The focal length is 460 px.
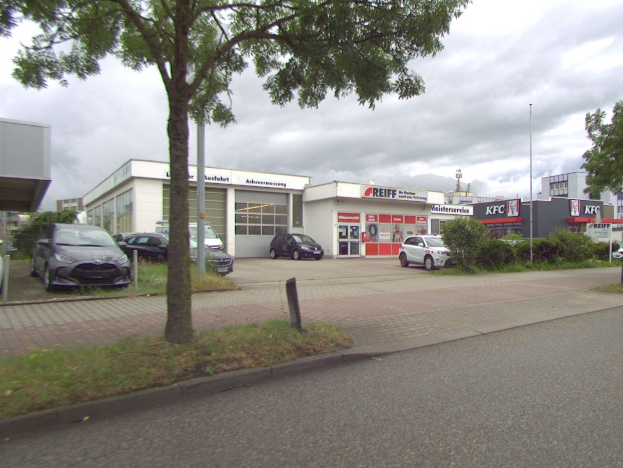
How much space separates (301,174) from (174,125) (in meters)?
26.2

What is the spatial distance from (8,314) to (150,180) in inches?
747

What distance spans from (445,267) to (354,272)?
13.7 ft

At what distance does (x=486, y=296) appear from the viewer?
1120 cm

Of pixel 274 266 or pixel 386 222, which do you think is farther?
pixel 386 222

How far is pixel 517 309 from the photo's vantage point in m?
9.41

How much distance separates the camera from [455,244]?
61.3 feet

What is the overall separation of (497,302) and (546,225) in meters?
45.2

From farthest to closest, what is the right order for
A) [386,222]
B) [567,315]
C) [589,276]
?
[386,222] → [589,276] → [567,315]

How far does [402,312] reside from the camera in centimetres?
854

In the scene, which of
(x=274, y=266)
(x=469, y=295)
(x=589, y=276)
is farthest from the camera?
(x=274, y=266)

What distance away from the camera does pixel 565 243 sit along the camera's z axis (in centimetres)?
2319

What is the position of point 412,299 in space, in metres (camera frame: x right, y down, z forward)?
(2.33, 1.45, 10.34)

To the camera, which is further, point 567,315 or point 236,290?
point 236,290

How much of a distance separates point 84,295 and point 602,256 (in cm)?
2877

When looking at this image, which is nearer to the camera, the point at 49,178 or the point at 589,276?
the point at 49,178

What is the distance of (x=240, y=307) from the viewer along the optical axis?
9086 mm

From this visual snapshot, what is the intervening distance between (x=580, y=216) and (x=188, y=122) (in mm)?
55844

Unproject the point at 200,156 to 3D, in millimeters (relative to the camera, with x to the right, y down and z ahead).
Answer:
(-2913, -1963, 12295)

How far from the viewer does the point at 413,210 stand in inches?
1296

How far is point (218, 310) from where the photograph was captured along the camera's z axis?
28.9 feet

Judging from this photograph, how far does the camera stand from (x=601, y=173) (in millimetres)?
18516

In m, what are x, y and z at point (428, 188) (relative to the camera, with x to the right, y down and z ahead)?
(8.38, -3.11, 32.28)
